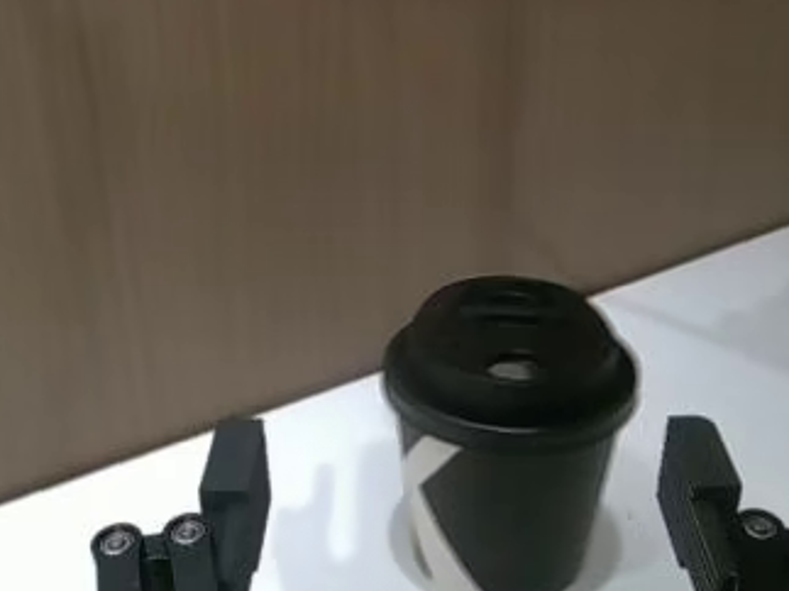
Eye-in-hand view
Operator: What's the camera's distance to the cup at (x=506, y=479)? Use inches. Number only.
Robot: 12
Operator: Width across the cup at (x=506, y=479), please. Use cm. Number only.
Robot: 8
